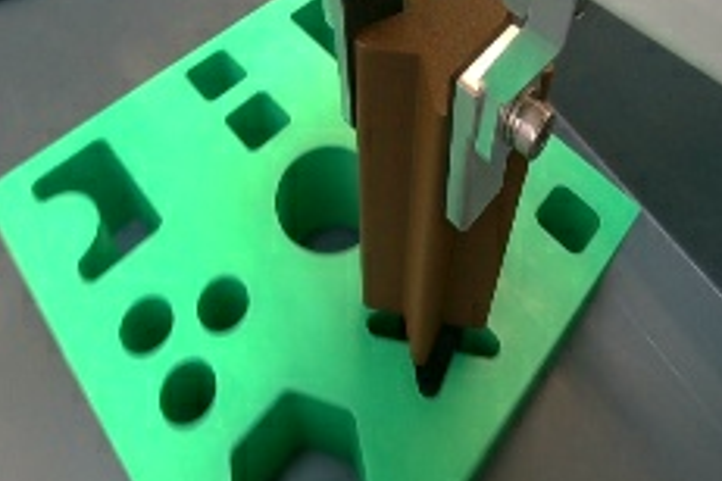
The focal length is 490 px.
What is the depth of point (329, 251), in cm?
28.6
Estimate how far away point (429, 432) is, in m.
0.190
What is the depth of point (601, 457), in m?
0.239
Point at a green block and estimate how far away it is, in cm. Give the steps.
Pixel: (160, 242)
Edges: (35, 158), (483, 456)
Apparent size = √((483 − 35)² + (456 − 158)²) = 538 px
True size ≈ 24.1 cm
Distance from the camera = focal length × true size ÷ apparent size = 490 × 24.1 ÷ 538 = 21.9 cm
